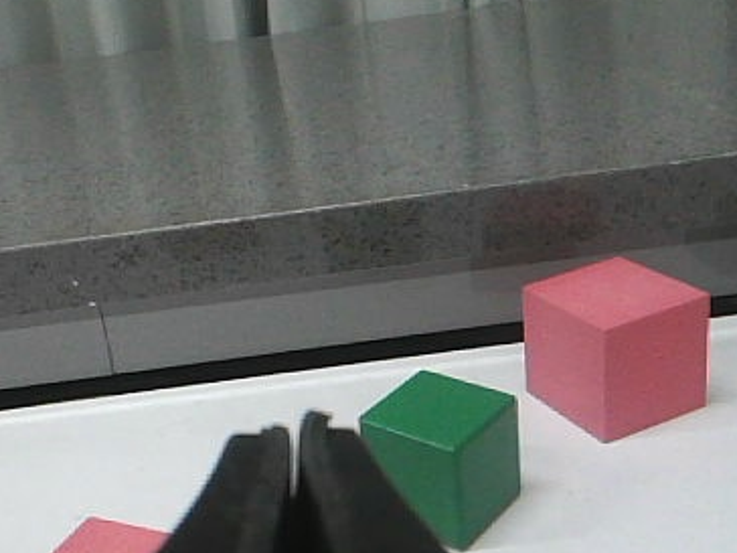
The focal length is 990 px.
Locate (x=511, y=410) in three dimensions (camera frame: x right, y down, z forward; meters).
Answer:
(0.059, 0.056, 0.420)

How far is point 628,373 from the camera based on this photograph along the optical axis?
464 mm

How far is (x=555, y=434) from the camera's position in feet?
1.586

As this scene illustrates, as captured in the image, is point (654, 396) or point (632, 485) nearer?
point (632, 485)

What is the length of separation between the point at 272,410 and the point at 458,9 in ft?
2.389

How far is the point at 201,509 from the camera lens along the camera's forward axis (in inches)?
3.85

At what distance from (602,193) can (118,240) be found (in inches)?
10.16

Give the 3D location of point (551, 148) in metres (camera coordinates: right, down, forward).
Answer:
(0.105, -0.073, 0.581)

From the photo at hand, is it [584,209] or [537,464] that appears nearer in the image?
[537,464]

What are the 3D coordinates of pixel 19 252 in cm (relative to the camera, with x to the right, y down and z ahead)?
(-18.6, -1.3, 51.8)

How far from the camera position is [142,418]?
53.3 cm

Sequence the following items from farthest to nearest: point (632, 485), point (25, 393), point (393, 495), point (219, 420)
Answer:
point (25, 393) > point (219, 420) > point (632, 485) > point (393, 495)

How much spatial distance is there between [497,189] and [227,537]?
45.2cm

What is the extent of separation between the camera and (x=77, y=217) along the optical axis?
554mm

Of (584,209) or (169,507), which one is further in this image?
(584,209)

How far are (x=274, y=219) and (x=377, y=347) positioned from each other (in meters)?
0.100

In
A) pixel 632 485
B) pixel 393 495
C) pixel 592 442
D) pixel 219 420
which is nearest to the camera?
pixel 393 495

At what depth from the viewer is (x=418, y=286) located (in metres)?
0.554

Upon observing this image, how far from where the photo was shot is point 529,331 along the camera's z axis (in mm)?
503

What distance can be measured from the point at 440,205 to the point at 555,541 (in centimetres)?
19.1

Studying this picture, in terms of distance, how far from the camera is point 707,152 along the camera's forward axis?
54.2 cm

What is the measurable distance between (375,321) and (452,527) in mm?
173

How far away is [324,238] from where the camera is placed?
0.533 m
